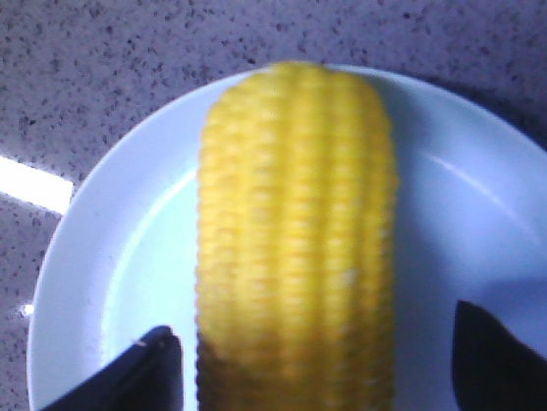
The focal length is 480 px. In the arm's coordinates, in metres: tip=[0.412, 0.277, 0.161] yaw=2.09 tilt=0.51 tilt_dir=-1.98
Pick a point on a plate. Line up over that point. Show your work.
Plate: pixel (498, 231)
Spot straight below the gripper: (323, 357)
Error right in the picture ≈ 0.041 m
Error up in the picture ≈ 0.030 m
Picture right, in the arm's axes = (cos(yaw), sin(yaw)) = (cos(2.09), sin(2.09)) = (-0.496, 0.868)
Picture up, in the arm's axes = (-sin(yaw), cos(yaw)) = (-0.868, -0.496)
Move = error right * picture right + error up * picture up = 0.041 * (-0.496, 0.868) + 0.030 * (-0.868, -0.496) = (-0.046, 0.021) m
Target = tip + move = (0.412, 0.277) + (-0.046, 0.021) = (0.366, 0.298) m
Distance to move = sqrt((-0.046)^2 + 0.021^2) = 0.051 m
Lined up before the move (within 0.02 m)? 0.051 >= 0.02, so no
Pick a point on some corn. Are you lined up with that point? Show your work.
Corn: pixel (298, 177)
Spot straight below the gripper: (323, 357)
Error right in the picture ≈ 0.000 m
Error up in the picture ≈ 0.043 m
Picture right, in the arm's axes = (cos(yaw), sin(yaw)) = (cos(2.09), sin(2.09)) = (-0.496, 0.868)
Picture up, in the arm's axes = (-sin(yaw), cos(yaw)) = (-0.868, -0.496)
Move = error right * picture right + error up * picture up = 0.000 * (-0.496, 0.868) + 0.043 * (-0.868, -0.496) = (-0.037, -0.021) m
Target = tip + move = (0.412, 0.277) + (-0.037, -0.021) = (0.375, 0.256) m
Distance to move = sqrt((-0.037)^2 + (-0.021)^2) = 0.043 m
Lined up (within 0.02 m)? 0.043 >= 0.02, so no
